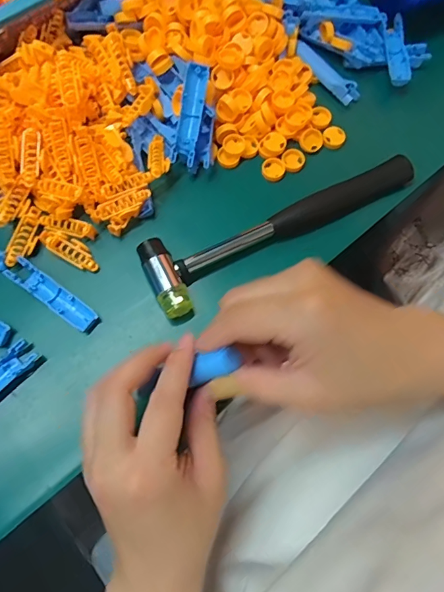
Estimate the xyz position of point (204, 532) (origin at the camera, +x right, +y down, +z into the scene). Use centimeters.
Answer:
(-1.0, 12.9, 23.1)

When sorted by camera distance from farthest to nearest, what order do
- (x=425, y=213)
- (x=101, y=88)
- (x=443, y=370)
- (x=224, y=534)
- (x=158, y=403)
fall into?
1. (x=425, y=213)
2. (x=101, y=88)
3. (x=224, y=534)
4. (x=443, y=370)
5. (x=158, y=403)

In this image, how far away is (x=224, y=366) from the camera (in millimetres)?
243

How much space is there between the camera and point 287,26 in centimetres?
38.1

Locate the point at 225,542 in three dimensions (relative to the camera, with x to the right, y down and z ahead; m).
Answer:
(0.003, 0.183, 0.315)

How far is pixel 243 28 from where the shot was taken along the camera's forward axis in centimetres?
36.8

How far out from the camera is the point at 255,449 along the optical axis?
0.35 metres

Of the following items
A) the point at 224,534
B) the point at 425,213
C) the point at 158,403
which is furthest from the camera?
the point at 425,213

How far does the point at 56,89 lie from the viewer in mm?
328

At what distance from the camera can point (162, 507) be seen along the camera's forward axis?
0.698ft

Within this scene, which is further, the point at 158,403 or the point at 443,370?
the point at 443,370

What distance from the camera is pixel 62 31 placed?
1.210 feet

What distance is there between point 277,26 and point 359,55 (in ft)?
0.27

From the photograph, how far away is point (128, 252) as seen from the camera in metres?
0.35

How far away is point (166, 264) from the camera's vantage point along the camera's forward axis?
12.76 inches

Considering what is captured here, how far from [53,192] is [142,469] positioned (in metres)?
0.23

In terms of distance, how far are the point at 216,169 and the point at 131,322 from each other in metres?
0.15

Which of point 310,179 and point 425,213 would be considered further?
point 425,213

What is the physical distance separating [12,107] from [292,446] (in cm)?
34.8

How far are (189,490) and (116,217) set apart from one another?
211 mm

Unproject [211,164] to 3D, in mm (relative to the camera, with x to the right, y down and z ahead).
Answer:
(-9, -110, 355)
